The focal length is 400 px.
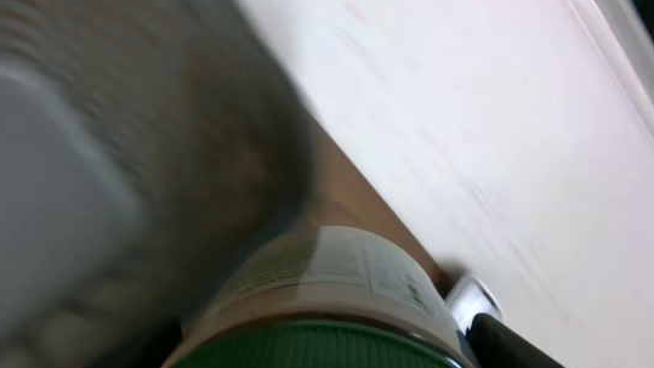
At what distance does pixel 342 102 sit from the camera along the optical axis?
57.1 cm

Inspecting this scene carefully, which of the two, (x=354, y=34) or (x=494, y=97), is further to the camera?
(x=354, y=34)

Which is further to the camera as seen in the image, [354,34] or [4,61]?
[354,34]

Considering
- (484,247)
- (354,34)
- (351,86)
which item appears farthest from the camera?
(484,247)

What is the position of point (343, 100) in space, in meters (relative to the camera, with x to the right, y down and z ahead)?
(0.024, -0.119, 0.567)

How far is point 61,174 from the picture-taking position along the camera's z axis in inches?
14.38

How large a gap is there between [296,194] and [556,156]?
1.074 feet

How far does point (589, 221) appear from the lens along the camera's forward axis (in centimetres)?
48.9

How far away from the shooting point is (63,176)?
36.5 centimetres

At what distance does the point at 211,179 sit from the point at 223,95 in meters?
0.121

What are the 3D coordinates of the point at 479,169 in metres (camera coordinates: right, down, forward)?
(0.200, -0.019, 0.521)

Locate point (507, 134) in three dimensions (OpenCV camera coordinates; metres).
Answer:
(0.215, -0.059, 0.475)

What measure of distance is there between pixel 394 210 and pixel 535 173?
0.225 meters

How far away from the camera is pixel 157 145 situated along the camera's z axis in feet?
1.485

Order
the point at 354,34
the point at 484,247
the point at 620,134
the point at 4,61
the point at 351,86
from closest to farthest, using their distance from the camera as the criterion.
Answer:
the point at 4,61
the point at 620,134
the point at 354,34
the point at 351,86
the point at 484,247

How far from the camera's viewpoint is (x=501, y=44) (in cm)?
42.0

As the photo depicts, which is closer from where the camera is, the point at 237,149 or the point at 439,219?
the point at 237,149

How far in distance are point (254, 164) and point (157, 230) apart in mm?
155

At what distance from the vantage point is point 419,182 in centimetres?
58.5

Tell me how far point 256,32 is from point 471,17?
0.296m

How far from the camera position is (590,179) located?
1.502 feet

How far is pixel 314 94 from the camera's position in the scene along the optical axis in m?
0.586

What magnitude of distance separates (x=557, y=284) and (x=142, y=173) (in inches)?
22.85
